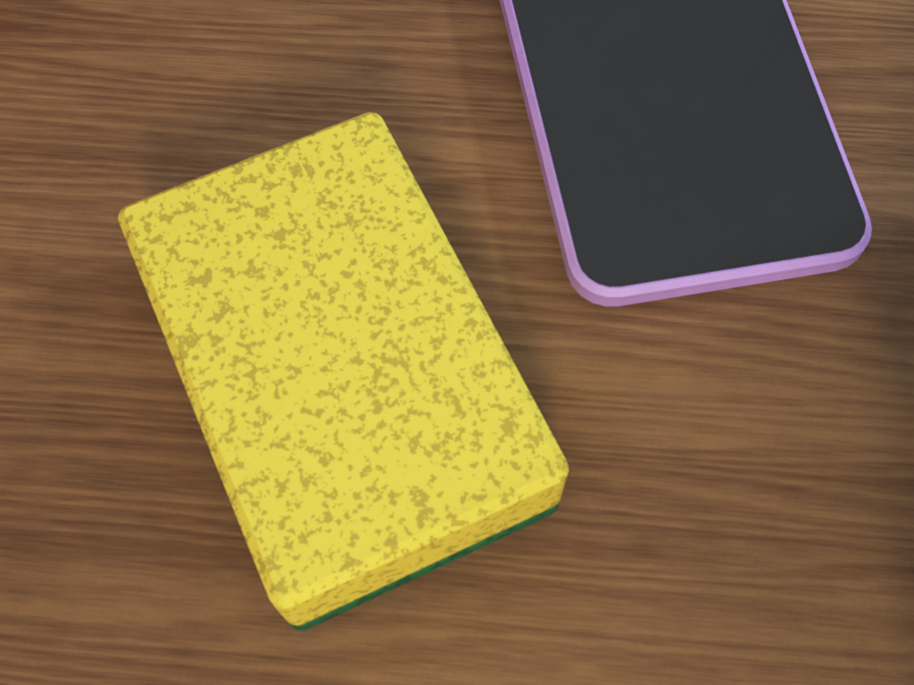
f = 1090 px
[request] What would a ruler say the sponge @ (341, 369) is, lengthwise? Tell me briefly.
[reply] close to 10.2 centimeters
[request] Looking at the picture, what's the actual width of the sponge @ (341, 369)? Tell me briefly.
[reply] Best guess: 6.4 centimeters.
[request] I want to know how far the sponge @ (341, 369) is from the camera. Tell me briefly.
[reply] Around 23.0 centimeters.
